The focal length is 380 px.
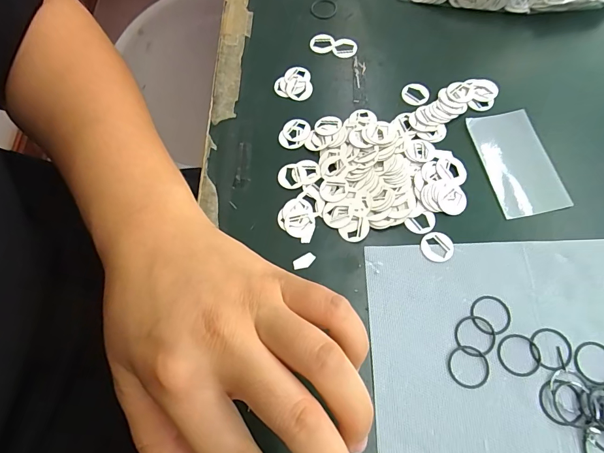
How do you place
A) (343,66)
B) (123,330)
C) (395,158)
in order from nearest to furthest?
1. (123,330)
2. (395,158)
3. (343,66)

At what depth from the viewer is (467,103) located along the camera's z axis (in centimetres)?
25.6

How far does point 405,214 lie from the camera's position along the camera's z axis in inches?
8.85

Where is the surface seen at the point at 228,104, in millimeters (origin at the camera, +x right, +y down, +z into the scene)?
(-51, -86, 267)

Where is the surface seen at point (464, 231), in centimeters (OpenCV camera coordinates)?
(9.5, 0.3, 22.3)

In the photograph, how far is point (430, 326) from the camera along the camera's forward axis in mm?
205

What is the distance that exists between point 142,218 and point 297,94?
140mm

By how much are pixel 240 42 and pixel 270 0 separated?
0.159 ft

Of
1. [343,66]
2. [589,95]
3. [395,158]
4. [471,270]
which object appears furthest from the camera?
[589,95]

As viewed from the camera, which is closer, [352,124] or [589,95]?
[352,124]

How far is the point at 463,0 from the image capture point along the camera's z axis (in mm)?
285

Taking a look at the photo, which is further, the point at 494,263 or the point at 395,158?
the point at 395,158

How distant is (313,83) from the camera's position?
0.270 m

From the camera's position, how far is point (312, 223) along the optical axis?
0.754 feet

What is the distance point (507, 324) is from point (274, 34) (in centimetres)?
25.1

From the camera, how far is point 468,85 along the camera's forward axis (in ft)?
0.854

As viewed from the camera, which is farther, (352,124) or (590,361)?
(352,124)

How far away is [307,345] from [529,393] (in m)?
0.128

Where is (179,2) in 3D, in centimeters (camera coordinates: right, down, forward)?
(-25.0, -45.9, 78.1)

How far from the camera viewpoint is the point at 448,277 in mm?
214

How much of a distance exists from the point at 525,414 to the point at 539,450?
1.6 centimetres

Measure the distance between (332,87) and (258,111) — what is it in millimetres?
54

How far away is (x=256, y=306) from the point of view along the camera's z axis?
0.157 meters
